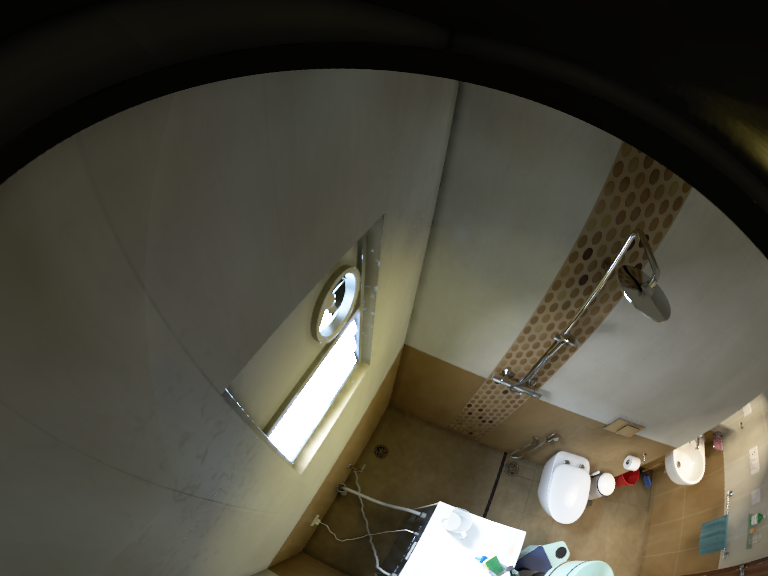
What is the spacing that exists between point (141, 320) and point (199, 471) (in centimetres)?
27.3

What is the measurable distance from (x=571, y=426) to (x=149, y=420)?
2.139 m

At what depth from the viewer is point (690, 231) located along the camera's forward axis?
25.34 inches

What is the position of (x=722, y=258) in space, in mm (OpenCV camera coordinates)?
(1229, -107, 600)

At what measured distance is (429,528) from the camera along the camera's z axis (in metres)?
1.138

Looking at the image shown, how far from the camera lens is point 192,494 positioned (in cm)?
31.3

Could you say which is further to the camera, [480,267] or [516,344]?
[516,344]

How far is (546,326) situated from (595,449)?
4.509 ft

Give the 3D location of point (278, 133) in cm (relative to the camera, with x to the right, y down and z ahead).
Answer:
(-10.6, -15.6, 26.7)

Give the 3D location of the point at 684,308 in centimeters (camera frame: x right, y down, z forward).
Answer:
(121.1, 8.3, 79.5)

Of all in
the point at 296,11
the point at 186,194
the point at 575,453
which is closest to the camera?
the point at 186,194

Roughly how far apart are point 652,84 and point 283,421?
1.255 m

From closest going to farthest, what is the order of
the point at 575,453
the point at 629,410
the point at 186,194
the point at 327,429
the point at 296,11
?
the point at 186,194, the point at 296,11, the point at 327,429, the point at 629,410, the point at 575,453

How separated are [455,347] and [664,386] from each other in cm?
122.0

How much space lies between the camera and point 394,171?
23.53 inches

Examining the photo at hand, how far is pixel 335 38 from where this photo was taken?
0.451 metres

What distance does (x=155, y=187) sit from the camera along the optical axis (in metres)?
0.170

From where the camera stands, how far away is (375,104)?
41.1 centimetres

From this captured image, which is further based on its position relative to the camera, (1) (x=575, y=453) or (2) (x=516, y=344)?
(1) (x=575, y=453)

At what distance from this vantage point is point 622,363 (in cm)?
111.1

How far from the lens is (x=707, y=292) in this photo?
0.699 meters

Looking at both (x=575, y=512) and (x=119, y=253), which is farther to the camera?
(x=575, y=512)

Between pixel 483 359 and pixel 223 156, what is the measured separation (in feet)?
5.148
